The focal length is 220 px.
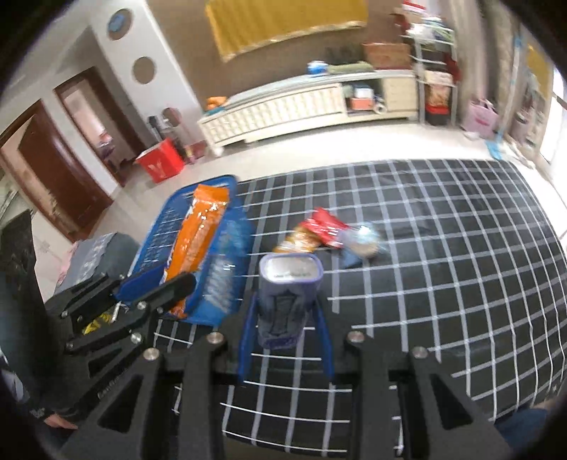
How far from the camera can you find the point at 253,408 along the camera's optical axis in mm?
242

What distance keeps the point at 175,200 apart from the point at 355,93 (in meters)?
1.453

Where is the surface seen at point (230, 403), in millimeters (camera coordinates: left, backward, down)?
(81, -252, 249)

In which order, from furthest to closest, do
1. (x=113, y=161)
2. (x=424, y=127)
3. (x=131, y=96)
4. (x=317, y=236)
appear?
(x=113, y=161) > (x=131, y=96) > (x=424, y=127) > (x=317, y=236)

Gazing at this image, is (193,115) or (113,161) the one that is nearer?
(193,115)

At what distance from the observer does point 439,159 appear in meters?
0.411

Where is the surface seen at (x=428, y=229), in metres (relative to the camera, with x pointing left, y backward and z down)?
(-0.257, -0.325, -0.019)

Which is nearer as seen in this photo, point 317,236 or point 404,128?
point 317,236

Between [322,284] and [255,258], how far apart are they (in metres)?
0.139

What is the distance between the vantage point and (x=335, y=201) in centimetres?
43.1

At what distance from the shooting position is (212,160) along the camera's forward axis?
1749mm

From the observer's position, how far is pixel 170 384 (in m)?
0.062

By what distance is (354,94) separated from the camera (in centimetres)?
124.0

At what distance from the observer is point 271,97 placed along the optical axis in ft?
4.278

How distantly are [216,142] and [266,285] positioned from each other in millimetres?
1857

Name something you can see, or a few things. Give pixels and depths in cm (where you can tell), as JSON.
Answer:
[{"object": "black checked cloth", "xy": [443, 265], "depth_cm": 27.9}, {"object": "orange pack", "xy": [198, 240], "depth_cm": 16.4}, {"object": "basket", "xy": [156, 233], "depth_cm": 36.9}, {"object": "clear round packet", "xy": [361, 242]}, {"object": "biscuit pack", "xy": [298, 242], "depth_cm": 38.9}, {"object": "red packet", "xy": [324, 226], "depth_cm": 38.8}]

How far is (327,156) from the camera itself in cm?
127.3

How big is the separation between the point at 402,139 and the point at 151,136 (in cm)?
340.0
